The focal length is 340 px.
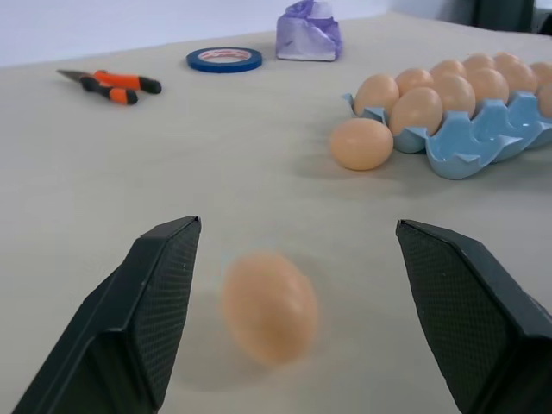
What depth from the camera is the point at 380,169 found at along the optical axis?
27.8 cm

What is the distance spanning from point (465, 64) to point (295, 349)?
0.362 metres

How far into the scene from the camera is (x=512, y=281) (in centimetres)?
6.5

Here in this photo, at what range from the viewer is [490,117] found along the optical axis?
290 mm

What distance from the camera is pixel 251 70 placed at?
1.626 ft

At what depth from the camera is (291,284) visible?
14.4cm

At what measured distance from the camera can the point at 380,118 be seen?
0.944 feet

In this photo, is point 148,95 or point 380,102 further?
point 148,95

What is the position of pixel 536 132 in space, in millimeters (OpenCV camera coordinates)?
(206, -60, 264)

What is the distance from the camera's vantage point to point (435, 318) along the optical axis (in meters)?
0.080

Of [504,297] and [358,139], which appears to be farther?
[358,139]

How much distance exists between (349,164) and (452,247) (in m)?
0.196

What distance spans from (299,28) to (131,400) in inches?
21.55

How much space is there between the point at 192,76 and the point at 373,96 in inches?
10.86

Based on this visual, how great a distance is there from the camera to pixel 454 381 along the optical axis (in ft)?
0.237

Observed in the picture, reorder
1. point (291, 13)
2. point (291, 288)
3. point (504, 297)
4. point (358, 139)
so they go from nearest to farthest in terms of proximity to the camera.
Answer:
1. point (504, 297)
2. point (291, 288)
3. point (358, 139)
4. point (291, 13)

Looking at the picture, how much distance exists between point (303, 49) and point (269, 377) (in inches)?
19.89

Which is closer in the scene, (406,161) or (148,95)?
(406,161)

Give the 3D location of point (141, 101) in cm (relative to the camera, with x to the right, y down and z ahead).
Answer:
(-15.6, -12.5, 39.3)

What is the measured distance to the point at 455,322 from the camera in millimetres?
72

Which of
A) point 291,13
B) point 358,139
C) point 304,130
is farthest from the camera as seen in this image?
point 291,13

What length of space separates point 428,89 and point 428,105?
0.018 m

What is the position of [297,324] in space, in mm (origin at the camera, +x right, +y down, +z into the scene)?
(9, 47, 138)
